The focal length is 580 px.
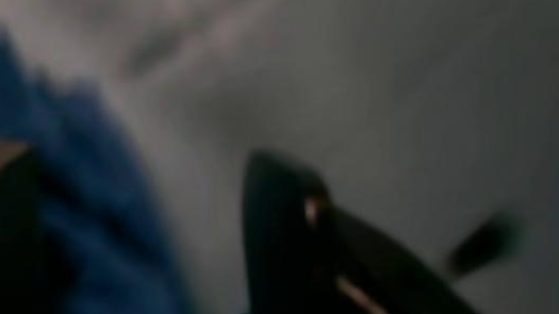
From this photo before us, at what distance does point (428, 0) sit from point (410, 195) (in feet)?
0.168

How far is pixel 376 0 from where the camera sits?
17.2 cm

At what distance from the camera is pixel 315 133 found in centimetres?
16.8

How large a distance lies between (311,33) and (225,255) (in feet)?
0.218

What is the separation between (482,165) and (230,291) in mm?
69

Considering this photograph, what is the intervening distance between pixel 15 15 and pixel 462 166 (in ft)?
0.486

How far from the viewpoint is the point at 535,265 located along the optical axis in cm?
15.2

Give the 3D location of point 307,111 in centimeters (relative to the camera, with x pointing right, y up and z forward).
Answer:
(0.6, 1.2, 16.9)

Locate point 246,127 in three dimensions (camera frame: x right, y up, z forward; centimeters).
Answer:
(-1.0, 0.8, 17.1)

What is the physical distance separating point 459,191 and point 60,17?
13.2cm

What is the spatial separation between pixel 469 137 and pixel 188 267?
7.8 cm

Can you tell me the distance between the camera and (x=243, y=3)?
179 mm

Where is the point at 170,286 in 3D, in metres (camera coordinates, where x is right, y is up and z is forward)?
(-0.029, -0.035, 0.153)

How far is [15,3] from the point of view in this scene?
0.639 feet

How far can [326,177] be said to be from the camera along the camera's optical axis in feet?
0.540

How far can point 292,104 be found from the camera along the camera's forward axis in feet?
0.559

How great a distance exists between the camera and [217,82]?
0.175 meters

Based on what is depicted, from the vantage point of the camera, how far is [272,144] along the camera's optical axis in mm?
169
